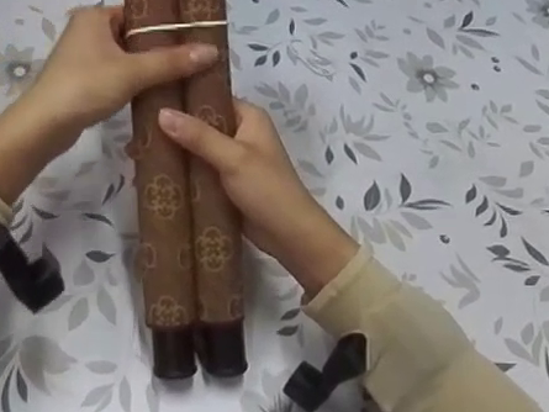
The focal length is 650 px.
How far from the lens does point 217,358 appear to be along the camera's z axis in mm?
475

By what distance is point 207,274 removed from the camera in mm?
454

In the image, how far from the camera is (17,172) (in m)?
0.361

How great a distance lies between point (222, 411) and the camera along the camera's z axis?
0.477 meters

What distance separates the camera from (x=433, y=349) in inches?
17.29

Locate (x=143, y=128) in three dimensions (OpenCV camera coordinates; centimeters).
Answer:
(-8.9, -5.3, 43.4)

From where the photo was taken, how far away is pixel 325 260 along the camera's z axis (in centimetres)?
44.5

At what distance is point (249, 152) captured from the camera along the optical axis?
0.437 metres

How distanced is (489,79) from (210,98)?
1.370 feet

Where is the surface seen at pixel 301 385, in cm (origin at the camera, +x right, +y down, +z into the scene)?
(1.6, 12.3, 46.5)

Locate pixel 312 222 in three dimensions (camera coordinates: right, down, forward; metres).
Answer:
(0.023, 0.010, 0.441)

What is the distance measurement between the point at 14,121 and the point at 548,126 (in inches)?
22.42

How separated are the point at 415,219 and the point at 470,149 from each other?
11.5cm

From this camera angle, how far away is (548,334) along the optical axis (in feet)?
1.963

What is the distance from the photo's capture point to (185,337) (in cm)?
46.4
